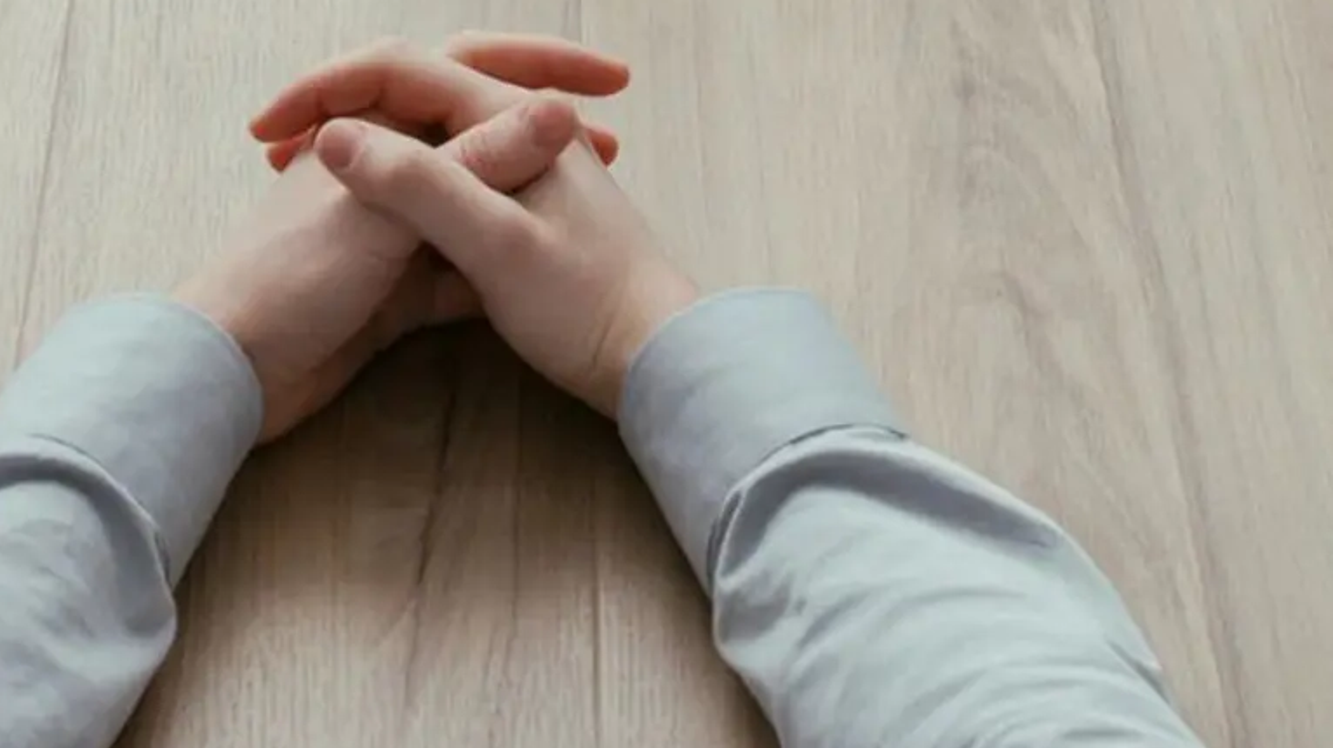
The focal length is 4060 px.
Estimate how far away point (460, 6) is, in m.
1.331
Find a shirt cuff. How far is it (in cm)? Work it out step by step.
Position in the image: (736, 400)
Endpoints: (646, 479), (830, 322)
Size in pixels = sqrt((830 - 646)^2 + (479 - 322)^2) = 242 px
Real size: about 7.2 cm
Distance = focal length * real size / size in pixels = 4060 * 7.2 / 242 = 120.8 cm
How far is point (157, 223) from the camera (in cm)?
126.6
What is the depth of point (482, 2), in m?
1.331
